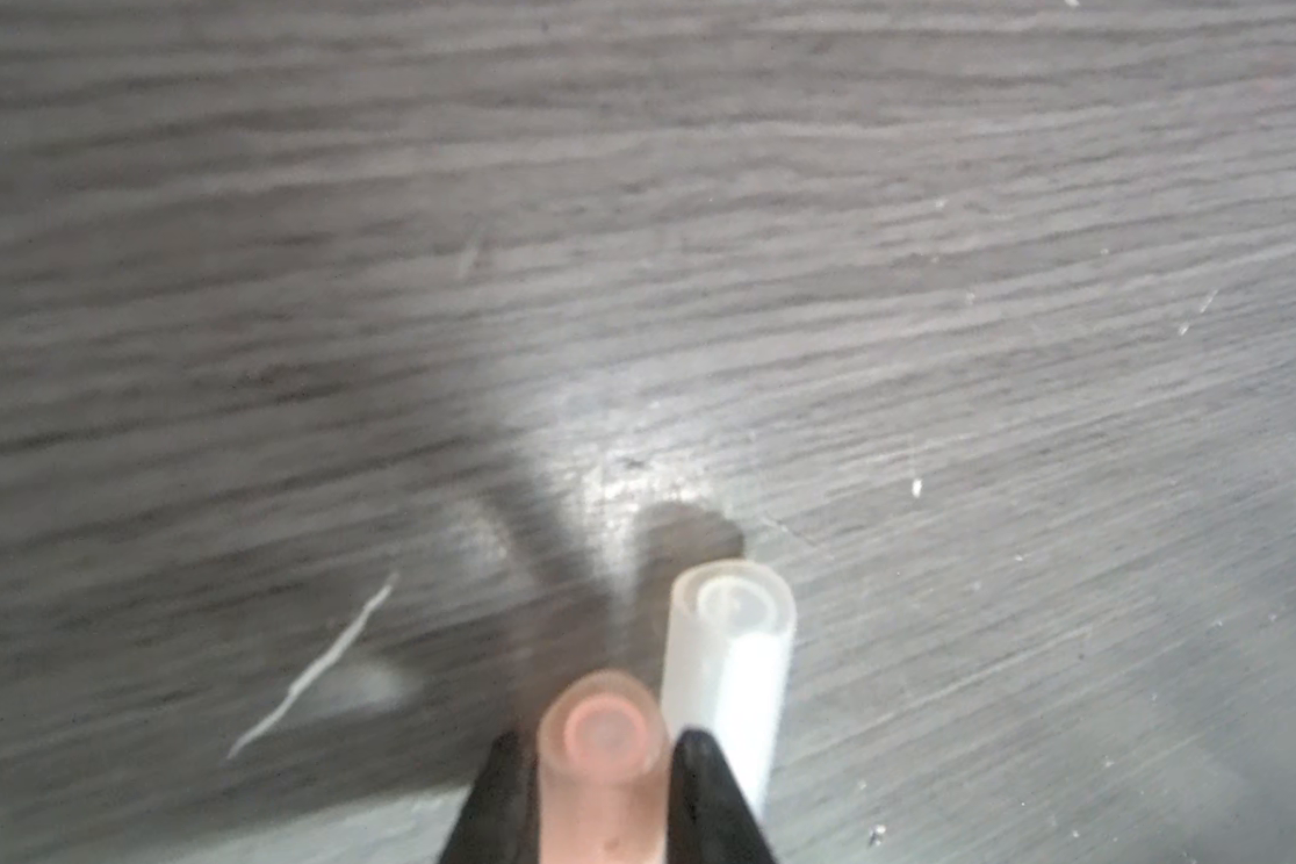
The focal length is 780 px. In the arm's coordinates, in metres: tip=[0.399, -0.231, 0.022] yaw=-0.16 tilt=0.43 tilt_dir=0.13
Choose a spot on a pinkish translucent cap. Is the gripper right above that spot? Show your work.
Pinkish translucent cap: pixel (602, 861)
Spot straight below the gripper: (592, 788)
Error right in the image ≈ -0.001 m
Error up in the image ≈ -0.004 m
Image right, in the arm's axes = (cos(yaw), sin(yaw)) = (cos(-0.16), sin(-0.16)) = (0.987, -0.159)
Image up, in the arm's axes = (-sin(yaw), cos(yaw)) = (0.159, 0.987)
Move = error right × image right + error up × image up = -0.001 × (0.987, -0.159) + (-0.004) × (0.159, 0.987) = (-0.002, -0.004) m
Goal = tip + move = (0.399, -0.231) + (-0.002, -0.004) = (0.397, -0.235) m
Distance to move = √((-0.002)² + (-0.004)²) = 0.004 m
Lined up (within 0.02 m)? 0.004 < 0.02, so yes
